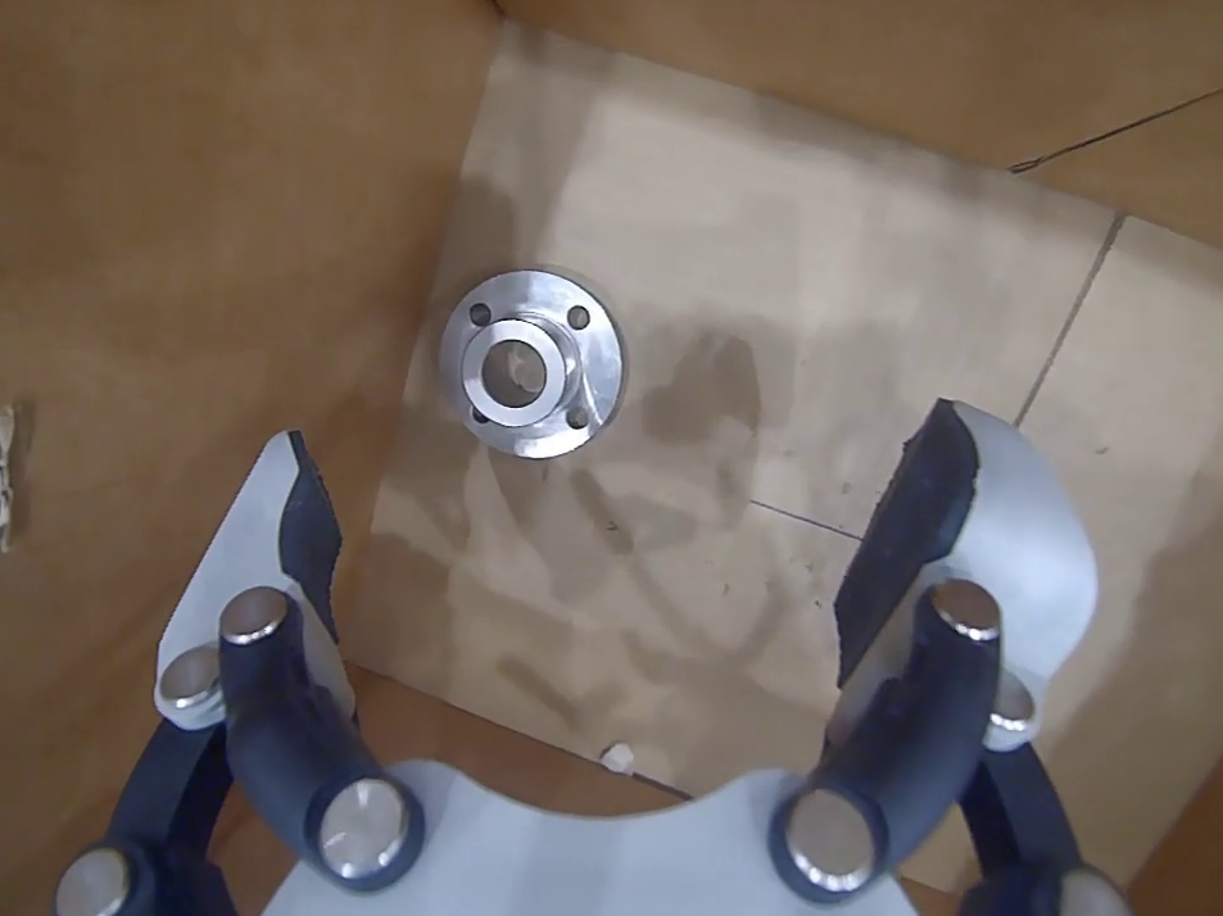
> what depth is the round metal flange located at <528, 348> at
approximately 19.1 centimeters
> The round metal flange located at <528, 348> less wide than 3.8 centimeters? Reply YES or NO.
NO
